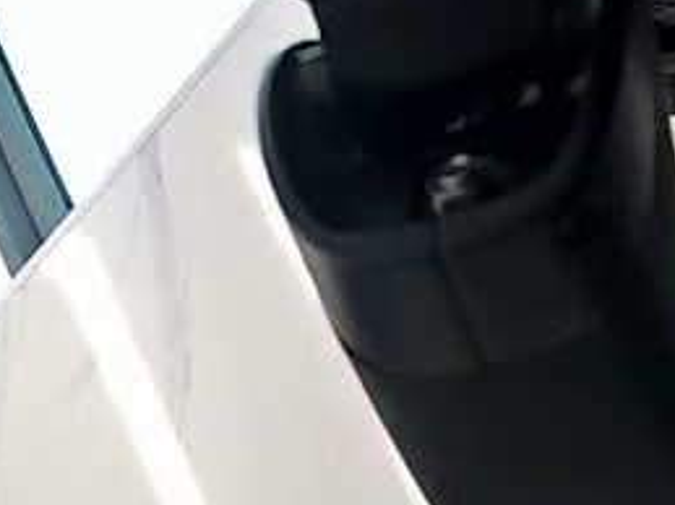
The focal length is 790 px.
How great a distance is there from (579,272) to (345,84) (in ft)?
0.07

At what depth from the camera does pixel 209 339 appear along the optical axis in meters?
0.89

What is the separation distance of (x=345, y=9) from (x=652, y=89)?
0.02 metres

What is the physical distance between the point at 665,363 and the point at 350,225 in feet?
0.08

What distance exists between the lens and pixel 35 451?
101.4cm

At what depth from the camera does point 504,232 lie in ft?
0.17

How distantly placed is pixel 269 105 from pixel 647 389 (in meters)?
0.04

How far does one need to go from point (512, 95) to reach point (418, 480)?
0.03 meters

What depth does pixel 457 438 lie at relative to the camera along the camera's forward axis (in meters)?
0.06

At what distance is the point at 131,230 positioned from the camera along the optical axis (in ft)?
3.15

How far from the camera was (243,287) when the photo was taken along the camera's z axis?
866 millimetres

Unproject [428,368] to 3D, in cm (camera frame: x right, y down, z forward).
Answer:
(0.7, 0.8, 5.6)

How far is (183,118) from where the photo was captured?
3.056 feet

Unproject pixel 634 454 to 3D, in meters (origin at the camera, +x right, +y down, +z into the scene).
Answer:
(0.022, 0.015, 0.056)

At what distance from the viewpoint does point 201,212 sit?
2.978 feet

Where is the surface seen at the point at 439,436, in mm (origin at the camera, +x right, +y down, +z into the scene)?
(8, 14, 59)

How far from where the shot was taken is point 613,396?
54mm

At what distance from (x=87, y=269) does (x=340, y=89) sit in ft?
3.22
